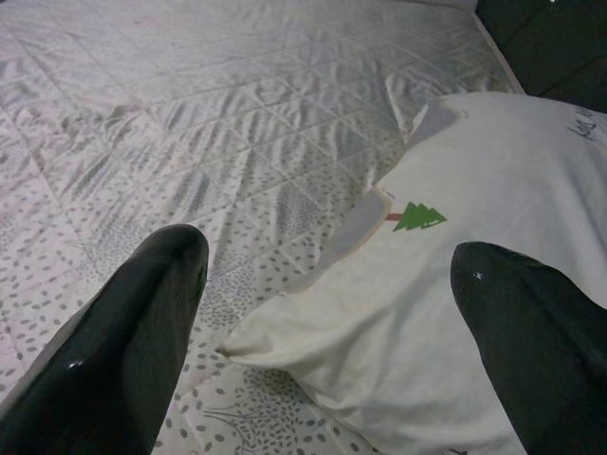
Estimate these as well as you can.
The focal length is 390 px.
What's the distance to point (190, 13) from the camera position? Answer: about 957 millimeters
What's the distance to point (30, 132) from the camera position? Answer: about 597 millimeters
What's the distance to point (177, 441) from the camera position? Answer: about 341 millimeters
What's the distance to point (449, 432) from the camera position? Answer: about 272 millimeters
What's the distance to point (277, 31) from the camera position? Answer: about 940 millimeters
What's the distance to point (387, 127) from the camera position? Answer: about 716 millimeters
